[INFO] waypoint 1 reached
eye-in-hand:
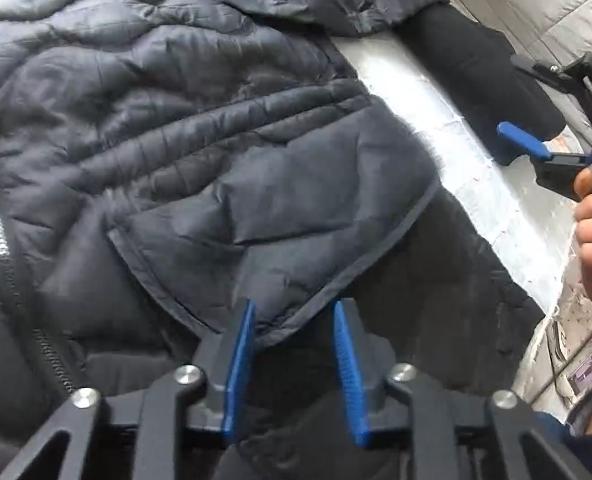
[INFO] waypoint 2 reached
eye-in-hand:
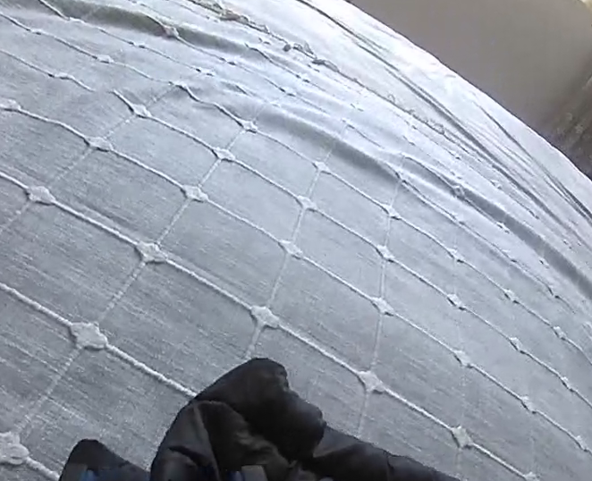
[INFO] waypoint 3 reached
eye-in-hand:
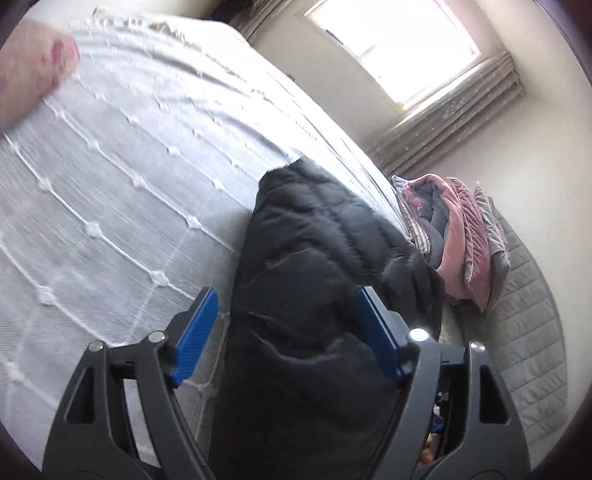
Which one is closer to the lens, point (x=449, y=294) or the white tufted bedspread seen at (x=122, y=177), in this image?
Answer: white tufted bedspread seen at (x=122, y=177)
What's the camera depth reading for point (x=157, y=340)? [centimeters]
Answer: 6.6
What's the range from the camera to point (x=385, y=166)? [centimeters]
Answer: 231.0
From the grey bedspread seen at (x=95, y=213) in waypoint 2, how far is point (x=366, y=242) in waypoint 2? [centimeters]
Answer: 20.0
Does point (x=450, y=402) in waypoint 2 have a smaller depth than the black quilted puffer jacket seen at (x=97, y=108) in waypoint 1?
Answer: No.
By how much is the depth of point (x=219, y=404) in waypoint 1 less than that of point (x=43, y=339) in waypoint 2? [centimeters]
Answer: 14.2
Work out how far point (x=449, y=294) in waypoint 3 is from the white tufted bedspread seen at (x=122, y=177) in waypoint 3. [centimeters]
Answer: 119.0
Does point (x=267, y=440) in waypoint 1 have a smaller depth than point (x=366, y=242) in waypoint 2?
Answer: Yes.
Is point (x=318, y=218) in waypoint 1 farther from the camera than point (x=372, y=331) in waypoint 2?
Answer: No.
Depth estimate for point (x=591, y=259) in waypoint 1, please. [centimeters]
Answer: 18.6
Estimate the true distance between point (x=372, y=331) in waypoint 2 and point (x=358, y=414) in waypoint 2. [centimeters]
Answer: 6.7
